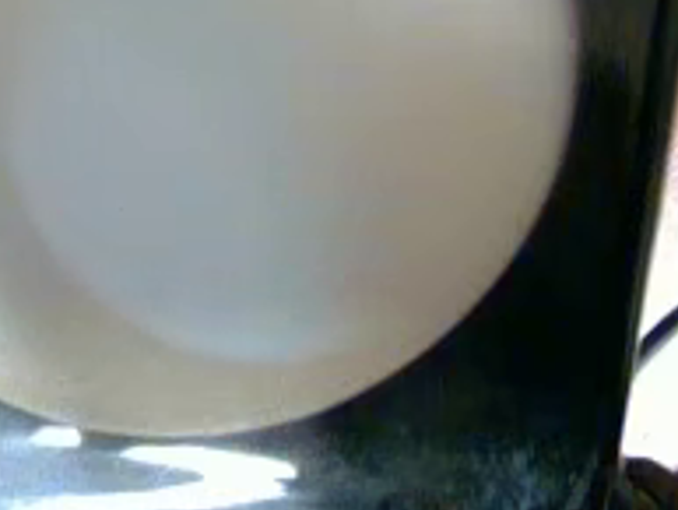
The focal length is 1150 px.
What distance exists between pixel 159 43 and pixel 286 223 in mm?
16

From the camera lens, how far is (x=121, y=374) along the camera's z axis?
9.1 cm

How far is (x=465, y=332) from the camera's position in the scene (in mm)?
93

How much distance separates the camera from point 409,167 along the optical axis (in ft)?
0.282

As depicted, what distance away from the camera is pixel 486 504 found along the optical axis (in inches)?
3.98

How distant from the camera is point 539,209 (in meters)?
0.090

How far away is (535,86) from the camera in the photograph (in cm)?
8.5

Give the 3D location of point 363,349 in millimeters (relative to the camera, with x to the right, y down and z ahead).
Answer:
(2, 7, 92)

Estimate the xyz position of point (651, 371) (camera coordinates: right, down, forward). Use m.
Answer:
(0.076, 0.028, 0.303)

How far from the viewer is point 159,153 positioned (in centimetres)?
8.4

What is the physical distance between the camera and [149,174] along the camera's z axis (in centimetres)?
8.5

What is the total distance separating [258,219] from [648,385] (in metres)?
0.237

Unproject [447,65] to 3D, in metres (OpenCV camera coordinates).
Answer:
(0.008, -0.014, 0.083)

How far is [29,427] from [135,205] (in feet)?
0.070

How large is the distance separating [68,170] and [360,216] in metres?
0.022

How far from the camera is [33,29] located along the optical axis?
79mm

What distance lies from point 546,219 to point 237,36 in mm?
28
